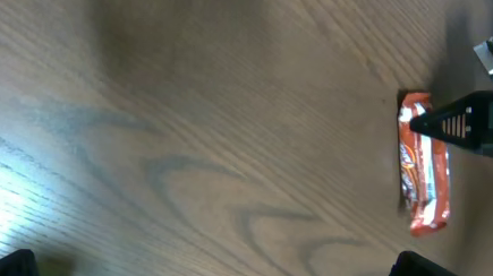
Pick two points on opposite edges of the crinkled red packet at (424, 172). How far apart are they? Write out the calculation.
Physical span ≈ 18.5 cm
Edge pixels: (419, 93), (428, 232)
Apparent span = sqrt((428 - 419)^2 + (232 - 93)^2) = 139 px
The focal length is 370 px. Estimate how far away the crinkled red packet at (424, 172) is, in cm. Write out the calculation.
Depth = focal length * physical span / apparent span = 370 * 18.5 / 139 = 49.2 cm
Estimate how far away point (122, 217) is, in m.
0.348
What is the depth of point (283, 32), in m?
0.388
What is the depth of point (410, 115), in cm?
45.2
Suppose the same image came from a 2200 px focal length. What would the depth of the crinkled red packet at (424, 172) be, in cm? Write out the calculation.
Depth = focal length * physical span / apparent span = 2200 * 18.5 / 139 = 292.8 cm
